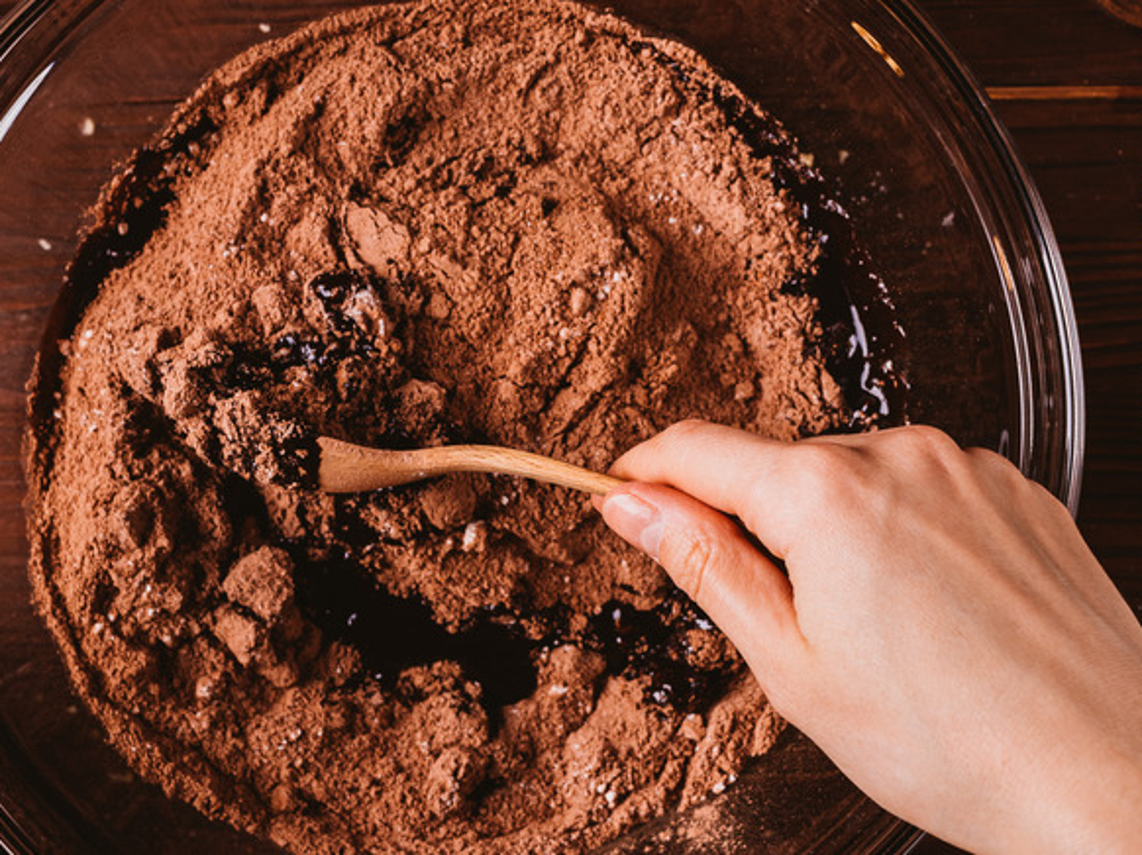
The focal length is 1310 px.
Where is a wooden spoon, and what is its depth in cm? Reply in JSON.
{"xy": [440, 461], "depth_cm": 36.8}
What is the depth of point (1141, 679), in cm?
33.2
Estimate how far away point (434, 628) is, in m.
0.40
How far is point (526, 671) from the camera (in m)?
0.40
